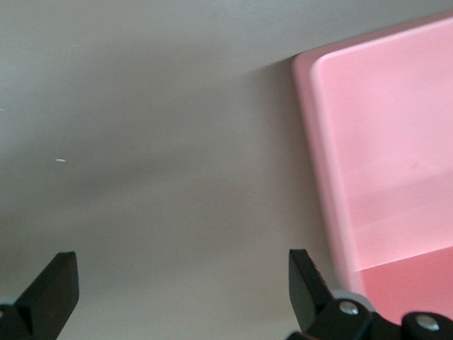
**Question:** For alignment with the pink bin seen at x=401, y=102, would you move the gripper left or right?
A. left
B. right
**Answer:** B.

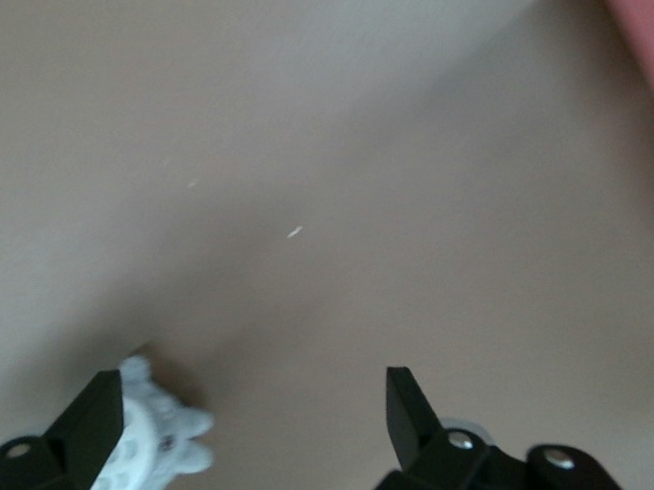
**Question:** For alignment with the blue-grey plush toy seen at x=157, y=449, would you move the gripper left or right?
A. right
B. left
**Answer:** B.

